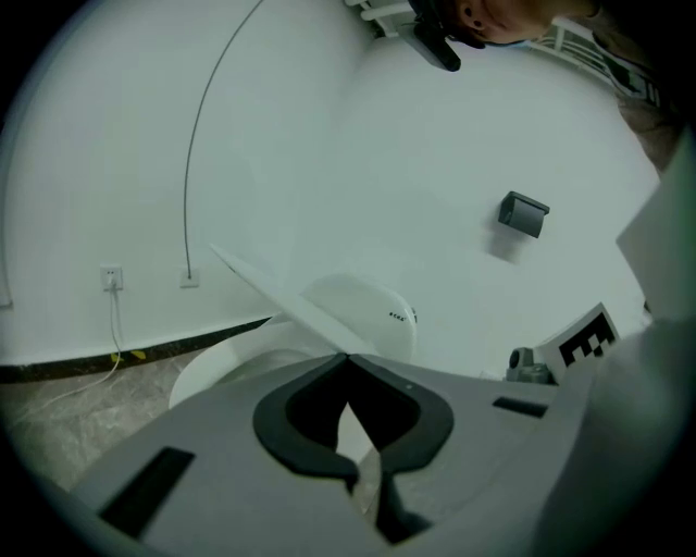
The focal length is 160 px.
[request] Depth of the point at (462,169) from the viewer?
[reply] 0.575m.
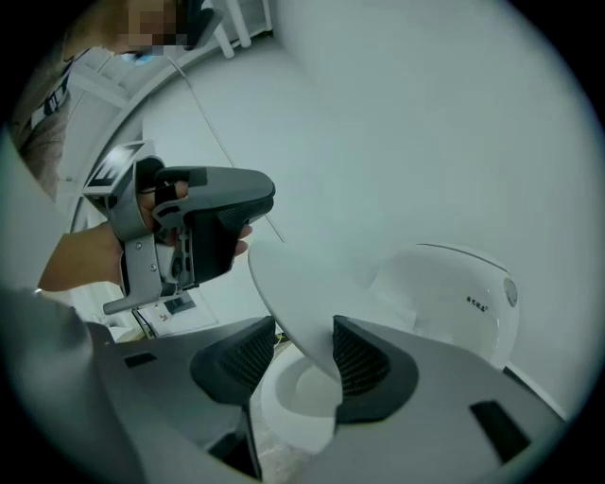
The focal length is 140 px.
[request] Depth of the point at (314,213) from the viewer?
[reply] 0.899m.
